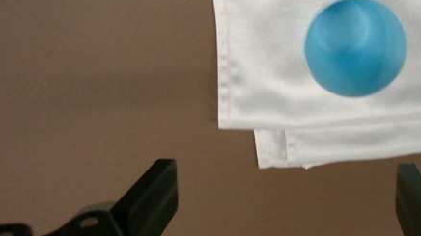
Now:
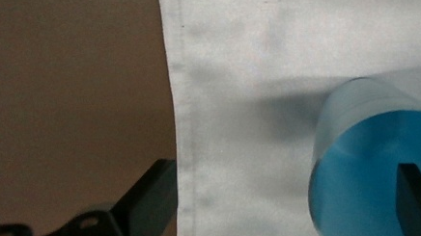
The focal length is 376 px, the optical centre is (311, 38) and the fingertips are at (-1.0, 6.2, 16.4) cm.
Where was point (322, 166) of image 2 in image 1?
[315, 58]
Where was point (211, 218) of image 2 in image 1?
[241, 89]
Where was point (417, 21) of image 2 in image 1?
out of view
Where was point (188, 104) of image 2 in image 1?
[226, 15]
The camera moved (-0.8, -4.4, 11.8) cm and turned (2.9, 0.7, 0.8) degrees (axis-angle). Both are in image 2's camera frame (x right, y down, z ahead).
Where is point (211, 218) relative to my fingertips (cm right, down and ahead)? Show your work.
Match in image 1: (241, 89)
Lens distortion: small
Corrected for the turn = (241, 89) rotated by (-2.9, -0.7, -0.8) degrees = (236, 110)
Parallax in y = 110 − 218 = -108 px
Pixels from centre = 110 − 38 = 72 px
Depth = (focal length × move down − pixels from centre × move ahead) ÷ parallax = (376 × (-4.4) − 72 × 11.8) ÷ (-108) = (-1654.4 − 849.6) ÷ (-108) = -2504 ÷ (-108) = 23.2 cm
Right of the camera ≈ -6.2 cm
Down from the camera ≈ 11.2 cm
Offset = (right, down, depth) − fingertips = (-6.2, 11.2, 23.2) − (-1.0, 6.2, 16.4) = (-5.2, 5.0, 6.8) cm
Would the fingertips close on that exact spot? no
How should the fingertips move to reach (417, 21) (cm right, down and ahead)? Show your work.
Match in image 1: out of view, so can't triangulate
Depth by eye ≈ 22.7 cm
Right of the camera = (x − centre x) × depth ÷ focal length = (417 − 311) × 22.7 ÷ 376 = 6.4 cm
Down from the camera = (y − centre y) × depth ÷ focal length = (21 − 38) × 22.7 ÷ 376 = -1.0 cm
Offset = (right, down, depth) − fingertips = (6.4, -1.0, 22.7) − (-1.0, 6.2, 16.4) = (7.4, -7.2, 6.3) cm
Would the fingertips close on that exact spot? no
